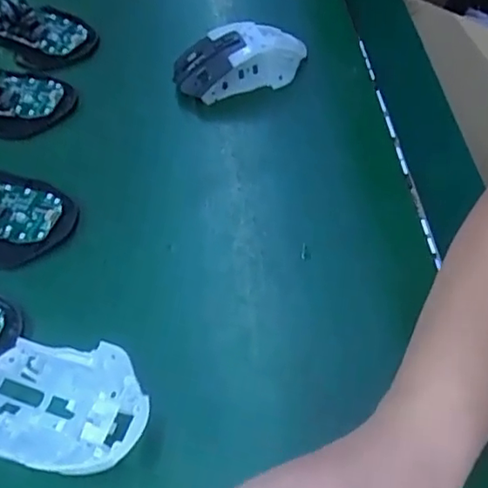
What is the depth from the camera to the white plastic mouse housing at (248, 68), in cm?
51.1
